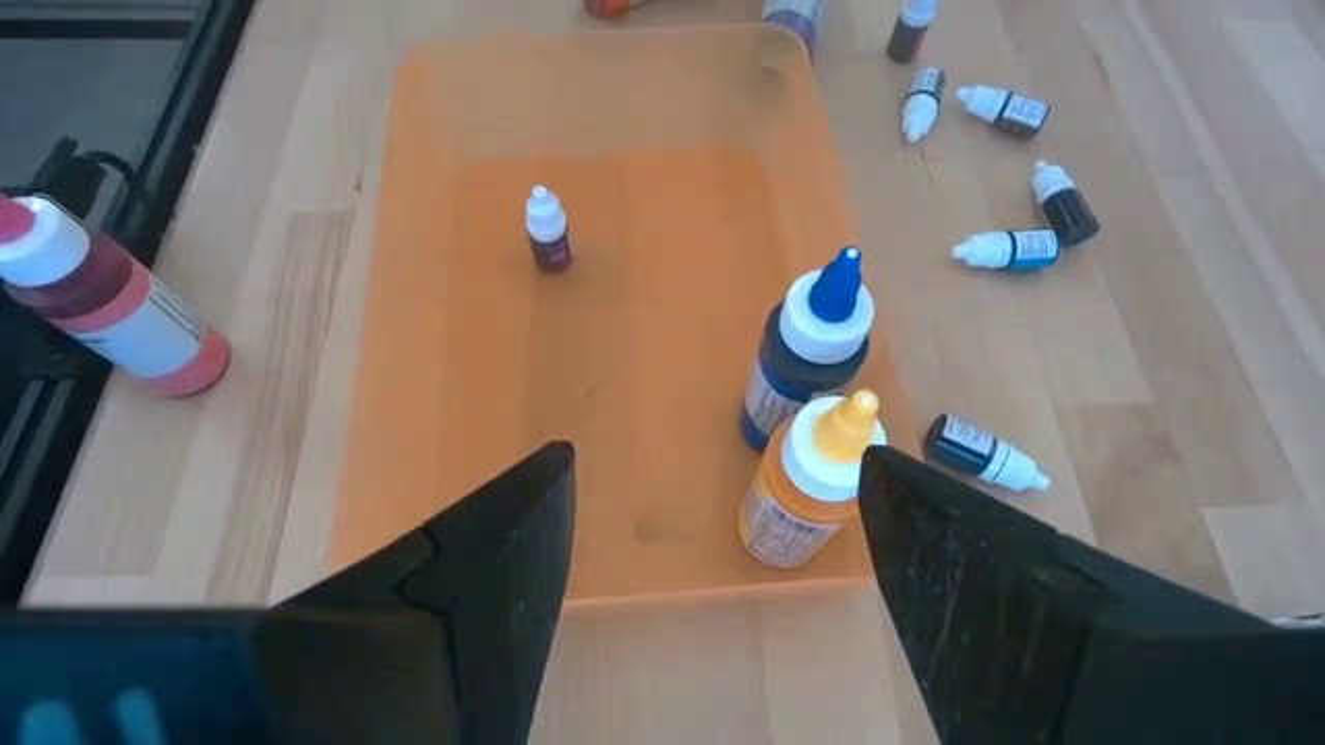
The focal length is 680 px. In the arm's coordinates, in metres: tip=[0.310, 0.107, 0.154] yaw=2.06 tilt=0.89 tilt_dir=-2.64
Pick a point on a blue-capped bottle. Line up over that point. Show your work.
Blue-capped bottle: at (816, 328)
Spot straight below the gripper: (699, 641)
Error right in the image ~ 0.034 m
Error up in the image ~ 0.075 m
Image right, in the arm's axes = (cos(yaw), sin(yaw)) = (cos(2.06), sin(2.06)) = (-0.470, 0.883)
Image up, in the arm's axes = (-sin(yaw), cos(yaw)) = (-0.883, -0.470)
Move = error right * image right + error up * image up = 0.034 * (-0.470, 0.883) + 0.075 * (-0.883, -0.470) = (-0.082, -0.005) m
New position = tip + move = (0.310, 0.107) + (-0.082, -0.005) = (0.228, 0.102) m
Distance to move = sqrt((-0.082)**2 + (-0.005)**2) = 0.082 m
Already lined up (within 0.02 m)? 0.082 >= 0.02, so no
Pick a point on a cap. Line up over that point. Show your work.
Cap: at (545, 216)
Spot straight below the gripper: (699, 641)
Error right in the image ~ -0.064 m
Error up in the image ~ 0.167 m
Image right, in the arm's axes = (cos(yaw), sin(yaw)) = (cos(2.06), sin(2.06)) = (-0.470, 0.883)
Image up, in the arm's axes = (-sin(yaw), cos(yaw)) = (-0.883, -0.470)
Move = error right * image right + error up * image up = -0.064 * (-0.470, 0.883) + 0.167 * (-0.883, -0.470) = (-0.117, -0.135) m
New position = tip + move = (0.310, 0.107) + (-0.117, -0.135) = (0.193, -0.028) m
Distance to move = sqrt((-0.117)**2 + (-0.135)**2) = 0.179 m
Already lined up (within 0.02 m)? 0.179 >= 0.02, so no
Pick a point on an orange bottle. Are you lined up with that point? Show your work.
Orange bottle: at (798, 508)
Spot straight below the gripper: (699, 641)
Error right in the image ~ 0.028 m
Error up in the image ~ 0.026 m
Image right, in the arm's axes = (cos(yaw), sin(yaw)) = (cos(2.06), sin(2.06)) = (-0.470, 0.883)
Image up, in the arm's axes = (-sin(yaw), cos(yaw)) = (-0.883, -0.470)
Move = error right * image right + error up * image up = 0.028 * (-0.470, 0.883) + 0.026 * (-0.883, -0.470) = (-0.036, 0.013) m
New position = tip + move = (0.310, 0.107) + (-0.036, 0.013) = (0.274, 0.120) m
Distance to move = sqrt((-0.036)**2 + 0.013**2) = 0.038 m
Lined up (within 0.02 m)? 0.038 >= 0.02, so no
